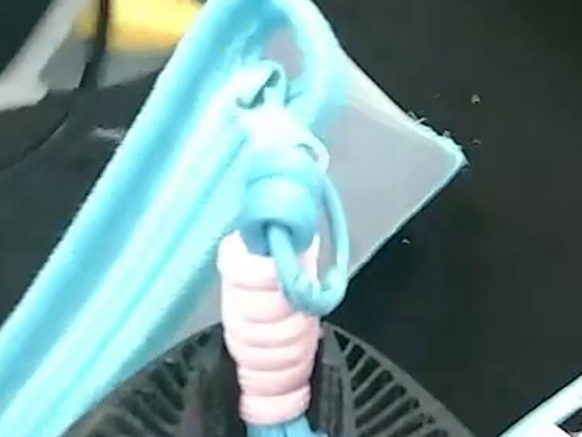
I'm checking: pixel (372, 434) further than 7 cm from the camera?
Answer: yes
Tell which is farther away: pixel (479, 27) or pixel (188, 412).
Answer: pixel (479, 27)
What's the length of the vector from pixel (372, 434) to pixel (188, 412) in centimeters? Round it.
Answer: 3 cm
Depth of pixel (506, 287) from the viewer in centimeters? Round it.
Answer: 35 cm
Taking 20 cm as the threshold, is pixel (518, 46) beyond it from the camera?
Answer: yes
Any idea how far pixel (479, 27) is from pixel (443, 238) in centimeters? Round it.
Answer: 12 cm
